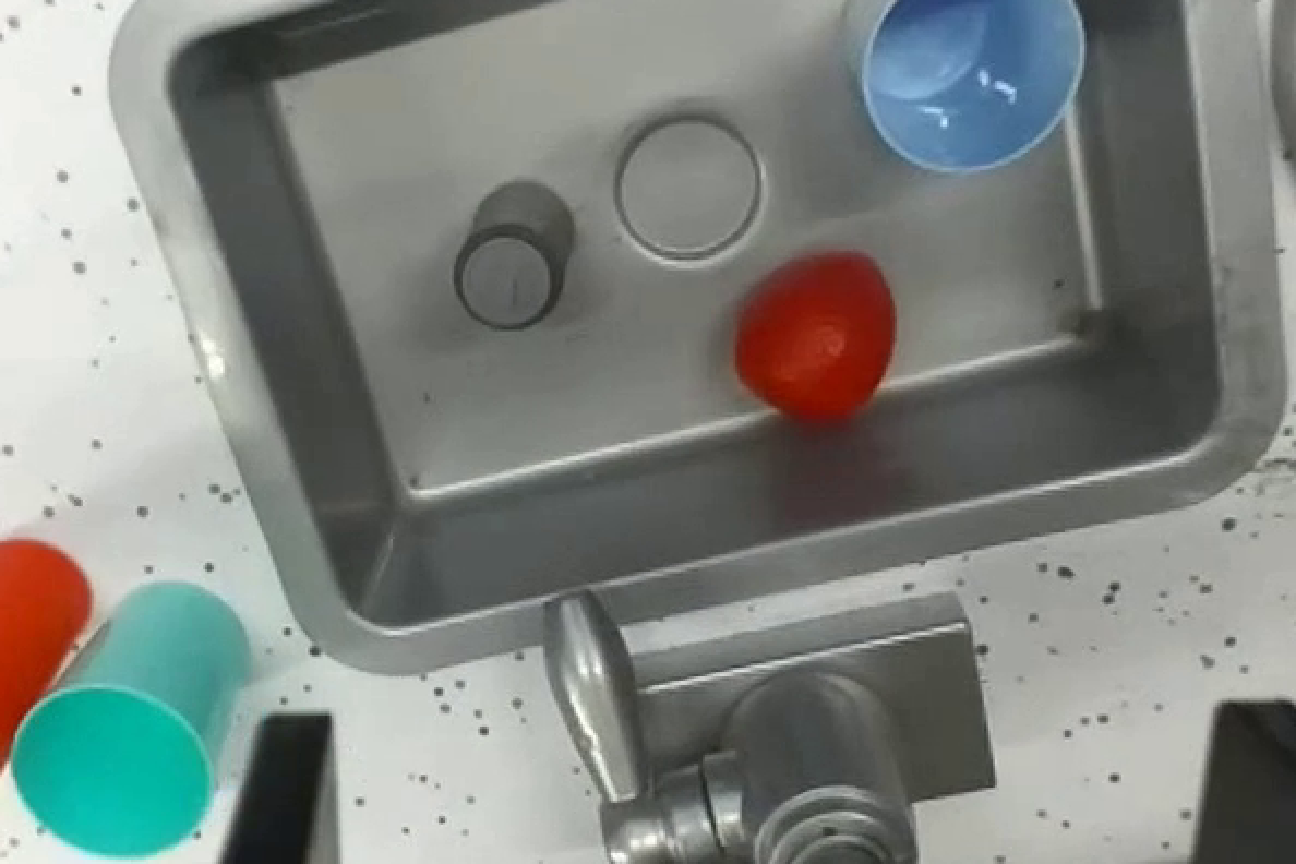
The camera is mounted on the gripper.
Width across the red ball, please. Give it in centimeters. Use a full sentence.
To grasp the red ball, the gripper must open about 4.4 centimetres.
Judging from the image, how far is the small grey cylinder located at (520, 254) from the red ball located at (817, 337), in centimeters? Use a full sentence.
A straight line from the small grey cylinder to the red ball would be 8.3 centimetres long.
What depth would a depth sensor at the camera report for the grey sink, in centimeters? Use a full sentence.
The estimated depth of the grey sink from the camera is 35.6 centimetres.
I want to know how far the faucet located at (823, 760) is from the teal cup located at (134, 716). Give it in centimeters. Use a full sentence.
The segment joining the faucet and the teal cup located at (134, 716) has a length of 16.2 centimetres.
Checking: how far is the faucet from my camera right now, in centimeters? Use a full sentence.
The scene depth at the faucet is 37.5 centimetres.
